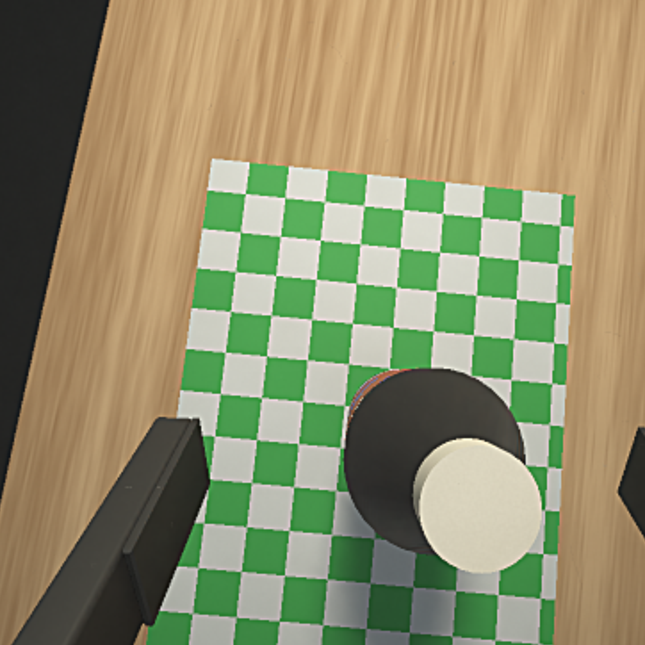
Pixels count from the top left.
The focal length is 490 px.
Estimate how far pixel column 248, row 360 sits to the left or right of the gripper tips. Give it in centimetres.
My estimate is 9.4 cm to the left.
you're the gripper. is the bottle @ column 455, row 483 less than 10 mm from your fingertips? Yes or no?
no
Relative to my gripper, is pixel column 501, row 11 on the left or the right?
It's right for pixel column 501, row 11.
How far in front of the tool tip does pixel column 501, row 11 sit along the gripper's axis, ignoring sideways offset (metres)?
About 0.368 m.
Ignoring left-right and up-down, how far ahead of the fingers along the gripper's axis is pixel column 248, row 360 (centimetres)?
Around 21.6 cm to go.
